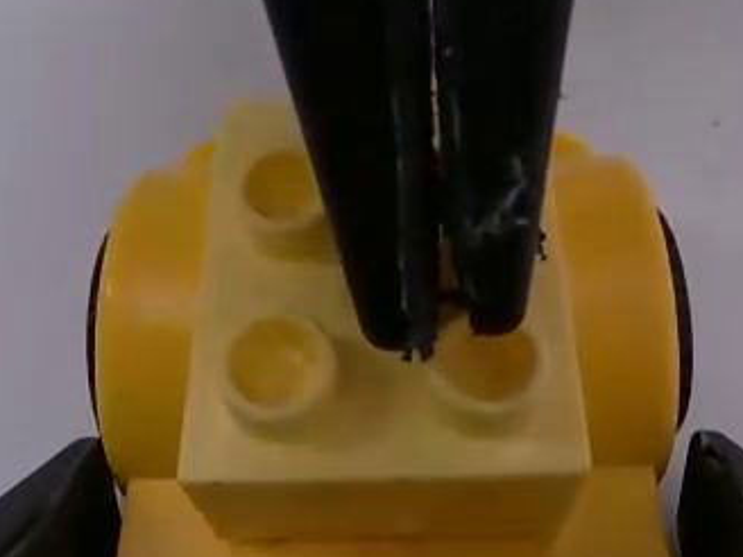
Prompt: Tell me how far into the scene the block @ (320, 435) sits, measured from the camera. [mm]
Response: 72

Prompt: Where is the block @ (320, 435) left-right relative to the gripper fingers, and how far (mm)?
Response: 7 to the left

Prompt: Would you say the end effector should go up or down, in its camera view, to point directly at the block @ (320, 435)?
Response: up

